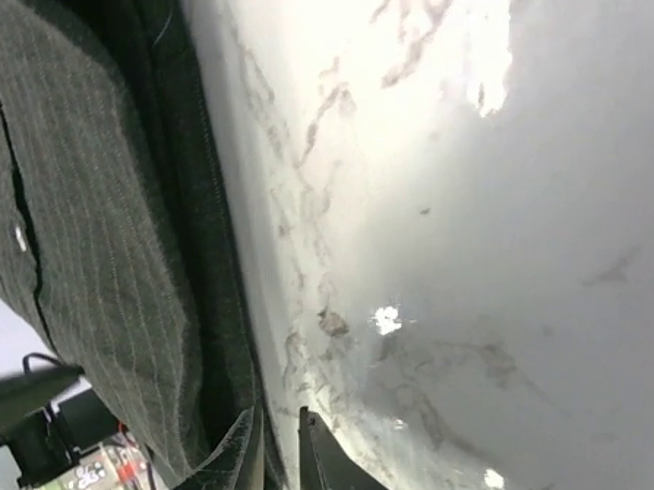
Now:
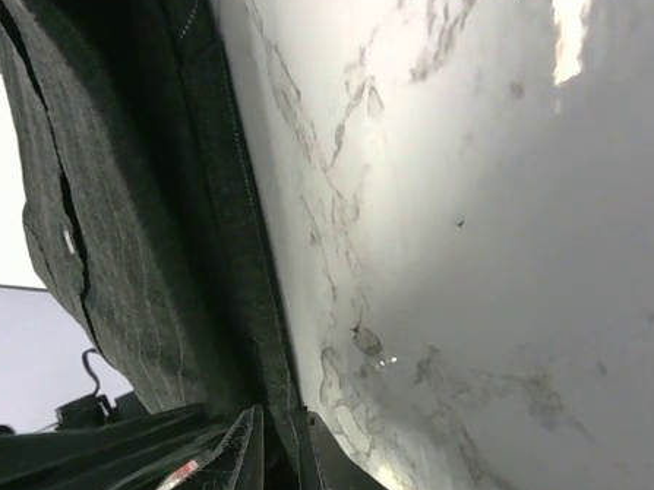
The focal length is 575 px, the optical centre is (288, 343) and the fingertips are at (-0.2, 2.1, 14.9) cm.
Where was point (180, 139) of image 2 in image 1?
[155, 137]
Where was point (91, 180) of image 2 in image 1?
[50, 175]
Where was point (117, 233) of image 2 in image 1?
[74, 228]
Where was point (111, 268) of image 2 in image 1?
[67, 264]
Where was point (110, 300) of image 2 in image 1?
[64, 297]
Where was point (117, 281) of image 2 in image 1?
[72, 277]
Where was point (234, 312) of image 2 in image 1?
[205, 305]
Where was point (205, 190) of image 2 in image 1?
[176, 187]
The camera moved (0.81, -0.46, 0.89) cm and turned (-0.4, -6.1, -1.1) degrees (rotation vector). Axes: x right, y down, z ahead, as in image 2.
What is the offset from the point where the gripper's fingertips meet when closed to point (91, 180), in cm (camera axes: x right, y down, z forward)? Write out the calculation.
Match in image 1: (50, 175)
Lens distortion: small
With the camera's turn undone = (50, 175) rotated by (0.4, 6.1, 1.1) degrees = (122, 173)
Disparity in x = 122 − 91 = 31 px
Pixels from centre = 122 − 288 = -166 px
Depth = (focal length × move right − pixels from centre × move ahead) / disparity = (575 × 0.81 − (-166) × 0.89) / 31 = (465.75 − (-147.74)) / 31 = 613.49 / 31 = 19.8 cm
Right of the camera = (x − centre x) × depth / focal length = (91 − 288) × 19.8 / 575 = -6.8 cm
Down from the camera = (y − centre y) × depth / focal length = (180 − 343) × 19.8 / 575 = -5.6 cm
From the fingertips = (right, down, depth) − fingertips = (-6.8, -5.6, 19.8) − (-0.2, 2.1, 14.9) = (-6.6, -7.7, 4.9) cm
If I closed now, would that point be between the fingertips? no
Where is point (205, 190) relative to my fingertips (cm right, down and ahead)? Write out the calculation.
Match in image 1: (176, 187)
Lens distortion: small
With the camera's turn undone = (176, 187) rotated by (0.4, 6.1, 1.1) degrees = (241, 183)
Disparity in x = 241 − 205 = 36 px
Pixels from centre = 241 − 288 = -47 px
Depth = (focal length × move right − pixels from centre × move ahead) / disparity = (575 × 0.81 − (-47) × 0.89) / 36 = (465.75 − (-41.83)) / 36 = 507.58 / 36 = 14.1 cm
Right of the camera = (x − centre x) × depth / focal length = (205 − 288) × 14.1 / 575 = -2.0 cm
Down from the camera = (y − centre y) × depth / focal length = (190 − 343) × 14.1 / 575 = -3.8 cm
From the fingertips = (right, down, depth) − fingertips = (-2.0, -3.8, 14.1) − (-0.2, 2.1, 14.9) = (-1.8, -5.9, -0.8) cm
If I closed now, would that point be between the fingertips? no
